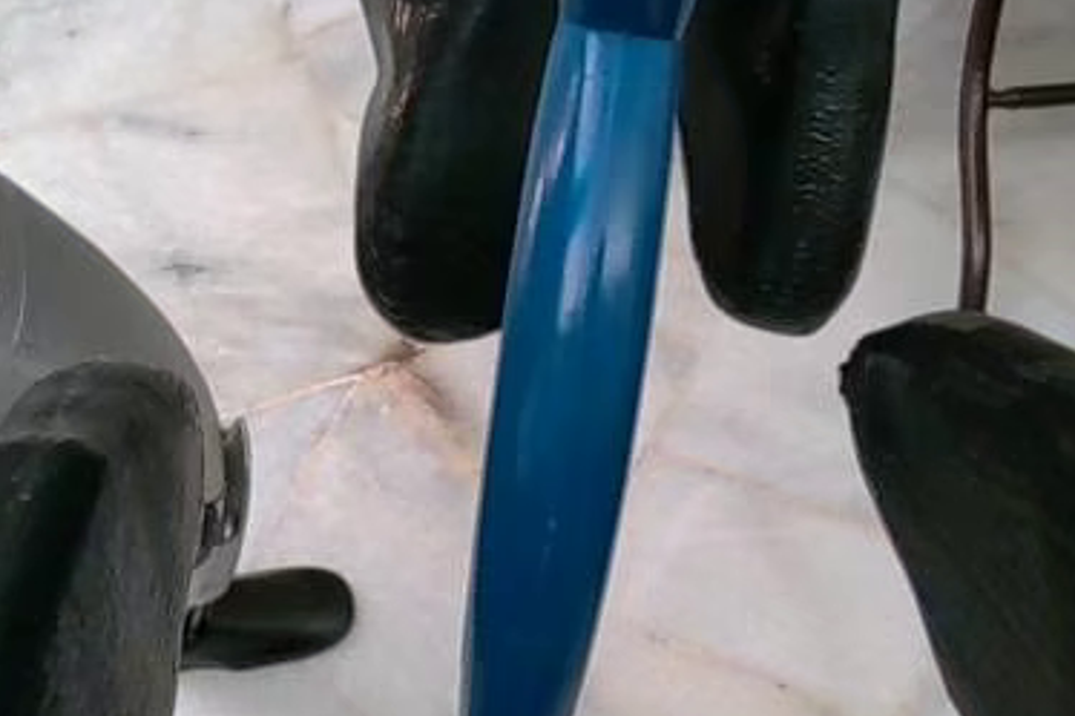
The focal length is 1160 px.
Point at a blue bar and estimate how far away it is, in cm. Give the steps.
Location: (561, 484)
Opposite edges: (499, 377), (639, 397)
Span in pixels = √((639 - 499)² + (397 - 377)²) = 141 px
Physical span ≈ 1.0 cm
Depth = focal length × physical span / span in pixels = 1160 × 1.0 / 141 = 8.2 cm
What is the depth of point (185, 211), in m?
1.026
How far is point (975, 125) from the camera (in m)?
0.878
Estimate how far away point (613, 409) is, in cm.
8.3
